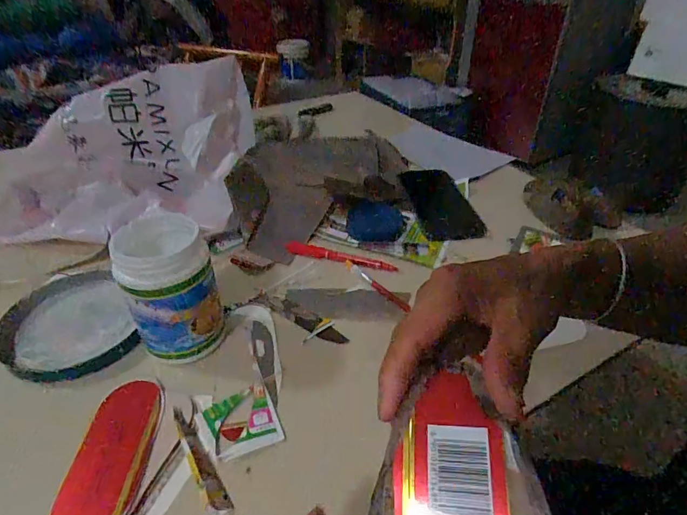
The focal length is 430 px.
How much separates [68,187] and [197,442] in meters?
0.38

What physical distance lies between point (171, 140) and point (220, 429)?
42.8 cm

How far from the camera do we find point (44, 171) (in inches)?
20.56

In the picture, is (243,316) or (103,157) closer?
(243,316)

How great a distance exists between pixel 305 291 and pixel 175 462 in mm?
196

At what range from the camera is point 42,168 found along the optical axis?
52.2cm

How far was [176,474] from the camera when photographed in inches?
11.68

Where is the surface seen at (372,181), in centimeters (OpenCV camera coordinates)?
(4.0, -10.5, 59.4)

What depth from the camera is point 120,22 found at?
22.02 inches

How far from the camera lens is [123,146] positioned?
58.6 cm

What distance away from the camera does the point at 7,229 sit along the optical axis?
505 millimetres

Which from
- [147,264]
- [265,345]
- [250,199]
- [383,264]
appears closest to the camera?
[147,264]

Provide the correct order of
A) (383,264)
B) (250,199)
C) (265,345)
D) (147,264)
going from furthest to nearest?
(250,199) → (383,264) → (265,345) → (147,264)

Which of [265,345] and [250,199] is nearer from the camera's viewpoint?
[265,345]

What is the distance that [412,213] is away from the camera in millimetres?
568

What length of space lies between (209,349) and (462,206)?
37.3 cm

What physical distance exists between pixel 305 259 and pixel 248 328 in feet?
0.38

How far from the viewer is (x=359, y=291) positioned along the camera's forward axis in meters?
0.45

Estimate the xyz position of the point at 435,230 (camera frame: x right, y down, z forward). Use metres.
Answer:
(0.115, -0.034, 0.542)

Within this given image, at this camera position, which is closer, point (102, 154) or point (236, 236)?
point (236, 236)

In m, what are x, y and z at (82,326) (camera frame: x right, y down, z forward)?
(-0.243, 0.064, 0.403)

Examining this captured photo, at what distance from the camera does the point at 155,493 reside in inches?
11.33

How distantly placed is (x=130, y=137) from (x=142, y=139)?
15 millimetres
